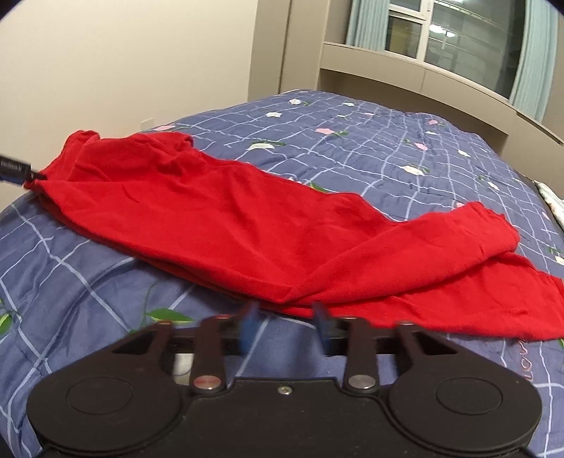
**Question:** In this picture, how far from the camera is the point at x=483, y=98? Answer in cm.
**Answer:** Approx. 110.3 centimetres

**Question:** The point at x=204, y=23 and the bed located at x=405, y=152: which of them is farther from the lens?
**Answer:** The point at x=204, y=23

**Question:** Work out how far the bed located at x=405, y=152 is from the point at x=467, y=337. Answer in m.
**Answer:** Approx. 0.504 metres

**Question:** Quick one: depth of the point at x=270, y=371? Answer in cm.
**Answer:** Approx. 15.1 centimetres

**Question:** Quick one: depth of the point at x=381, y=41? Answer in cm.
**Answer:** Approx. 150.5 centimetres

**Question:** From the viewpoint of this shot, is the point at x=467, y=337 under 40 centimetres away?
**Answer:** Yep

